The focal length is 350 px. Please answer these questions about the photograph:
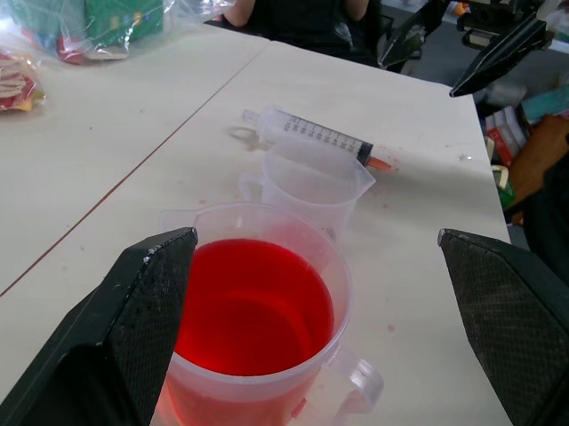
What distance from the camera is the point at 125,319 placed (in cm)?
6.1

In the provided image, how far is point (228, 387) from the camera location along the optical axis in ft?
0.399

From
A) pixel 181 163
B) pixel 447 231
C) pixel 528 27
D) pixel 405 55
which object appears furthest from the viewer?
pixel 181 163

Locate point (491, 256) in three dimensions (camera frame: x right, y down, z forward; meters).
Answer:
(0.045, 0.009, 0.076)

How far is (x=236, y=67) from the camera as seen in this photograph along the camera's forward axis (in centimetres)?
53.9

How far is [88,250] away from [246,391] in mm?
193

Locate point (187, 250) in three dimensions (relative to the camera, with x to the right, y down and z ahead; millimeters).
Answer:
(-26, 9, 93)

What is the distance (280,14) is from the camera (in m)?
0.983

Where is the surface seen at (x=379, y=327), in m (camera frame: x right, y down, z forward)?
(0.068, 0.080, 0.249)

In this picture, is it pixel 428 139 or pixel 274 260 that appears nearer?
pixel 274 260

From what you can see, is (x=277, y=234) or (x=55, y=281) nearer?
(x=277, y=234)

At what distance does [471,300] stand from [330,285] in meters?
0.093

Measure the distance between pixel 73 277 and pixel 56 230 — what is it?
48 mm

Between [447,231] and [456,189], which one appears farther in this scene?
[456,189]

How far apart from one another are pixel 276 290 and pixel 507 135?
4.754 ft

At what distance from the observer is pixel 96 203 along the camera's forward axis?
0.293 metres

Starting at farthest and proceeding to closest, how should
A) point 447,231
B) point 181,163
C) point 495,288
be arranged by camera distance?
point 181,163, point 447,231, point 495,288

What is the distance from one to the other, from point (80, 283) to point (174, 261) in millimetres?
197

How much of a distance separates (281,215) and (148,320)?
121 millimetres

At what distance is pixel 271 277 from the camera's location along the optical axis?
197 mm

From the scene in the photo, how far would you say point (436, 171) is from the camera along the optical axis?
16.63 inches

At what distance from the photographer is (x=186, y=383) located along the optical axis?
13.0 centimetres

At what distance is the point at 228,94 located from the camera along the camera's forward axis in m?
0.473
